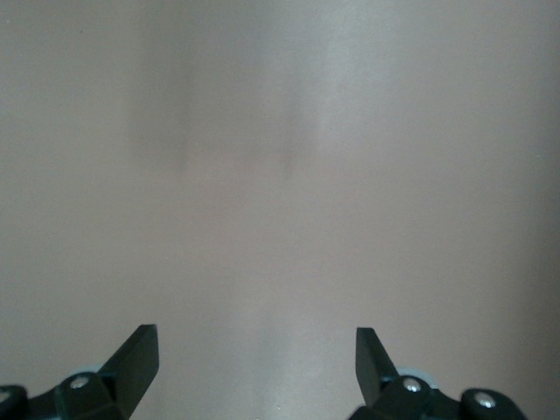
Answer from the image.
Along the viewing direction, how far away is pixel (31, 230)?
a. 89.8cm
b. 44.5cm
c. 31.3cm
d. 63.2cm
c. 31.3cm
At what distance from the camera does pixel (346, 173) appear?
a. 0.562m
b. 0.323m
b. 0.323m
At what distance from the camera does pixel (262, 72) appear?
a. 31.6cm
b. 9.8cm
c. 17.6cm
a. 31.6cm
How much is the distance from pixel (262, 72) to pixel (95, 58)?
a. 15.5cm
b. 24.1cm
a. 15.5cm
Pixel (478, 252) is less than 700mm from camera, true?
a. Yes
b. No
a. Yes
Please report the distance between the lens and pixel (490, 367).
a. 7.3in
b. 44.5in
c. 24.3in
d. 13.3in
d. 13.3in
